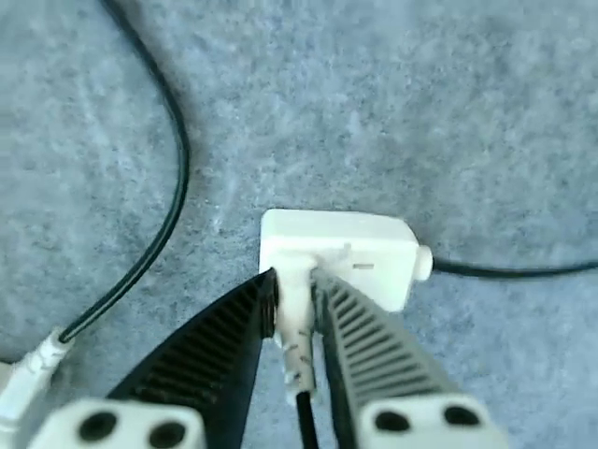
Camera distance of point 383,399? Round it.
Roughly 3in.
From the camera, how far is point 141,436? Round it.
3in or so.
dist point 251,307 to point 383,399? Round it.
Estimated: 2in.
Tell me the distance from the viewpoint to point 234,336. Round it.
Somewhere near 4in.
